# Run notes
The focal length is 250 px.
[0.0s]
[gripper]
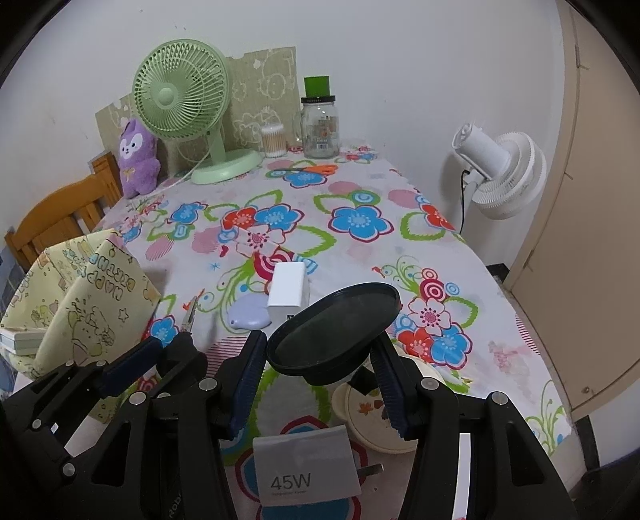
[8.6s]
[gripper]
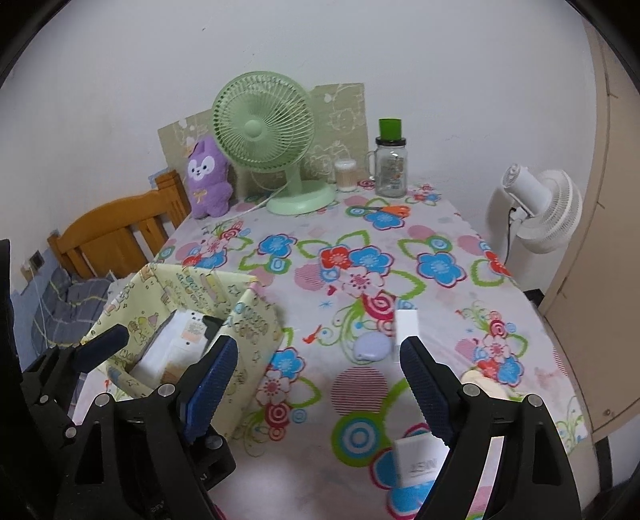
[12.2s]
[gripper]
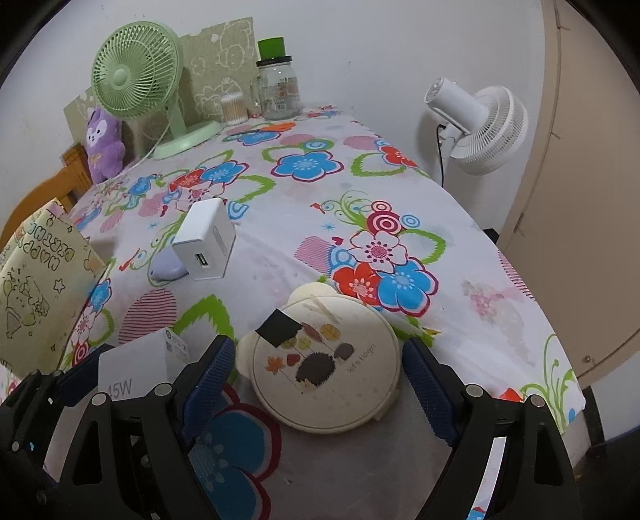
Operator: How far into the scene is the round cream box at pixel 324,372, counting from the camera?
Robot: Looks like 10.7 centimetres.
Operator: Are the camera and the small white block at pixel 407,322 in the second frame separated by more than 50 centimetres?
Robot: no
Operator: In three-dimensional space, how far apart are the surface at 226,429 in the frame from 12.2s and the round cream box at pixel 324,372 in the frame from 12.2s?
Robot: Roughly 5.8 centimetres in a straight line.
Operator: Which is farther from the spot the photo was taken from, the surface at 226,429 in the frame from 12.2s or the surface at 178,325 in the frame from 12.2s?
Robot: The surface at 178,325 in the frame from 12.2s is deeper.
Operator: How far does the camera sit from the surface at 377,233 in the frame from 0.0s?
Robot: Maybe 28.6 centimetres.
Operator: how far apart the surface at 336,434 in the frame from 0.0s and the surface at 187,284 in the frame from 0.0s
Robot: roughly 21.8 centimetres
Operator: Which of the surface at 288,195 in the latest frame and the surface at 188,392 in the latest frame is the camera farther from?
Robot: The more distant is the surface at 288,195 in the latest frame.
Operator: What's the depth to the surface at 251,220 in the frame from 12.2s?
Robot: Maybe 20.1 centimetres.
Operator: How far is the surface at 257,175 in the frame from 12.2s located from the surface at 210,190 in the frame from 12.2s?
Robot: They're about 5.7 centimetres apart.
